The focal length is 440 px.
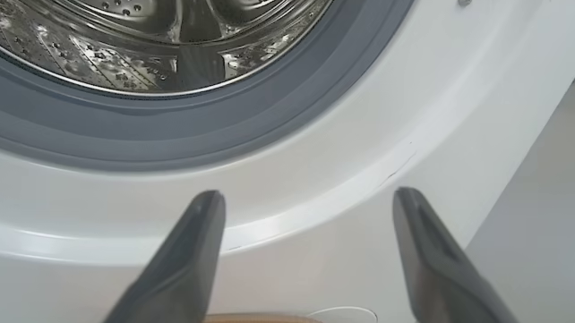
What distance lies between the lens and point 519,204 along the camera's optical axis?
77.1cm

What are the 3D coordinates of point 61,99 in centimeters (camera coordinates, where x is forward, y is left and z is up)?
(29.8, 15.2, 4.2)

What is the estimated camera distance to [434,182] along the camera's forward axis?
1.052 ft

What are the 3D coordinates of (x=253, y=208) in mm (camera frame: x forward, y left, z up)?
(335, 24, -36)

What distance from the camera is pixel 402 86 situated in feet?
0.908

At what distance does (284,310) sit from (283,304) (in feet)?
0.035

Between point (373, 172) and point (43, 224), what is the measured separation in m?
0.237

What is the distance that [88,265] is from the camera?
32.6 centimetres

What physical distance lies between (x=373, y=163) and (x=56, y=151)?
0.687ft

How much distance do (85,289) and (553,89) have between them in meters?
0.369

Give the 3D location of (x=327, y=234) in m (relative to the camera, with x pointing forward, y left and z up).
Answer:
(0.343, -0.032, -0.057)

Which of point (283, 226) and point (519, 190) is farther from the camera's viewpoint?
point (519, 190)

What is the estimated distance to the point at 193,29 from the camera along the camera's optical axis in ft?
1.893

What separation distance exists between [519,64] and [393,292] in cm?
25.4

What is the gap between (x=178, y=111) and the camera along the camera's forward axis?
0.984 ft

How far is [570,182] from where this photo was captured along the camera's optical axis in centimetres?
84.4

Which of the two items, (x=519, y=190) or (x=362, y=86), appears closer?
(x=362, y=86)

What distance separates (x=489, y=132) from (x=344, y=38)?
12.7 cm

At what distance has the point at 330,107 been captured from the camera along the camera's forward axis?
28.2 centimetres

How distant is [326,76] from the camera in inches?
10.33
